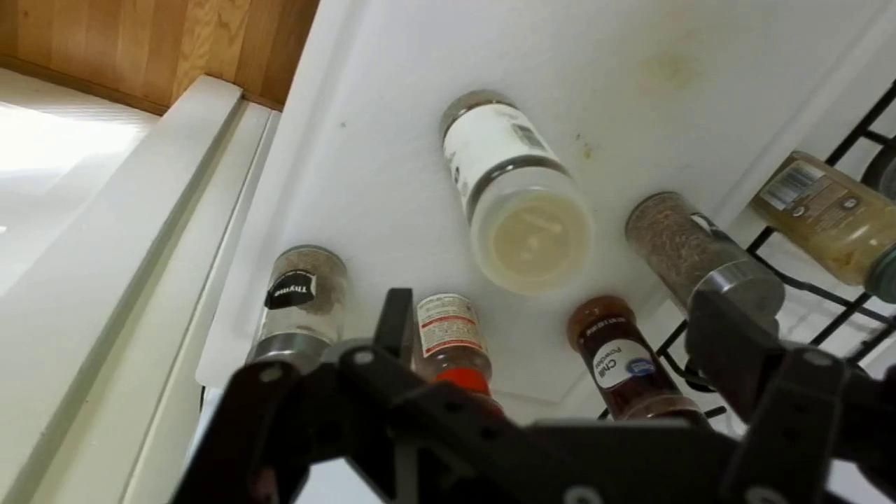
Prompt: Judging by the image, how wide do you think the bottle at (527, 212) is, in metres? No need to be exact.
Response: About 0.04 m.

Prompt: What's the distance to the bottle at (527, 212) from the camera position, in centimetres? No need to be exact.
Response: About 18 cm.

